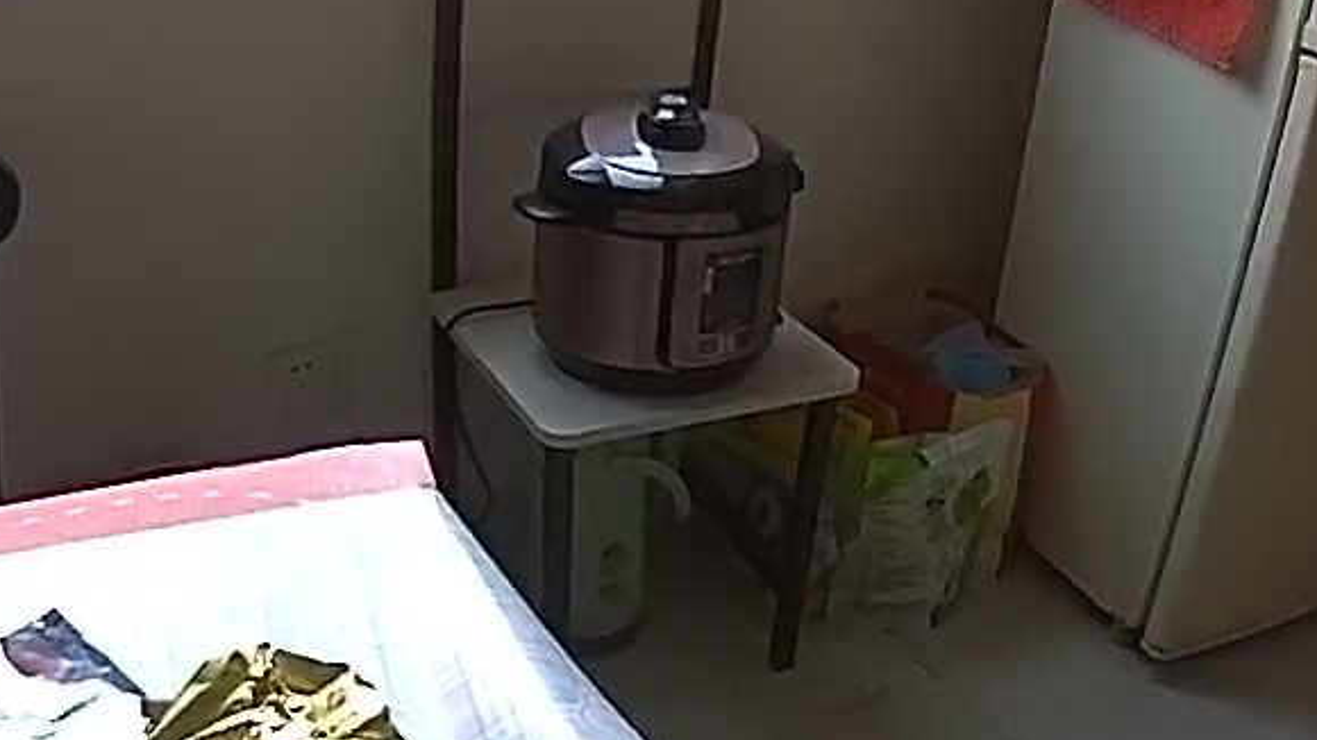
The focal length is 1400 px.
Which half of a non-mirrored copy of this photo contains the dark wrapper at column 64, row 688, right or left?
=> left
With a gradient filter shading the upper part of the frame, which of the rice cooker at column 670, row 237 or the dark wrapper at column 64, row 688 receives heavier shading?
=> the rice cooker
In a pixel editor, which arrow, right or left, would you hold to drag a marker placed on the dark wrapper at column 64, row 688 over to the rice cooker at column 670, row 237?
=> right
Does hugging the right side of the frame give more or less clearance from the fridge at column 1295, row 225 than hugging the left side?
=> less
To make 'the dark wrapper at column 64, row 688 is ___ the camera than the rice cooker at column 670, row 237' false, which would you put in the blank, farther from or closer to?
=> farther from
